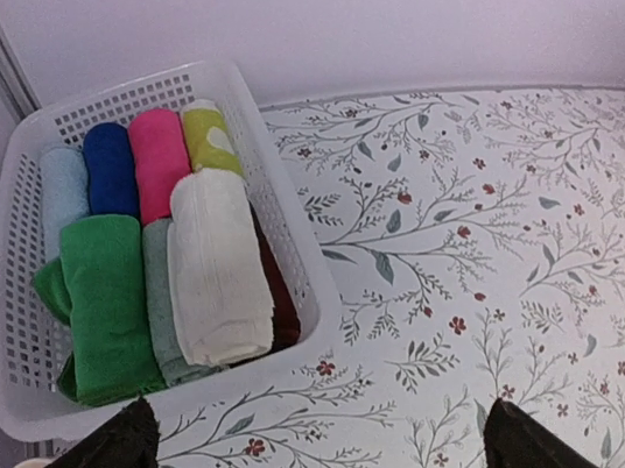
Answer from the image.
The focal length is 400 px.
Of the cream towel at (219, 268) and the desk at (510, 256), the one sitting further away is the desk.
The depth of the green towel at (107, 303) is 272 mm.
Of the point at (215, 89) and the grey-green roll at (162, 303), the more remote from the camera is the point at (215, 89).
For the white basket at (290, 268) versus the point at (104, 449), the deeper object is the white basket at (290, 268).
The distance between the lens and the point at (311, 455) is 287 mm.
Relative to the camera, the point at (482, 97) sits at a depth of 523 mm.
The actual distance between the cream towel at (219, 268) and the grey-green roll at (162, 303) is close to 80 mm.
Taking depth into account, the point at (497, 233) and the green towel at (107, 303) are 381 mm apart.
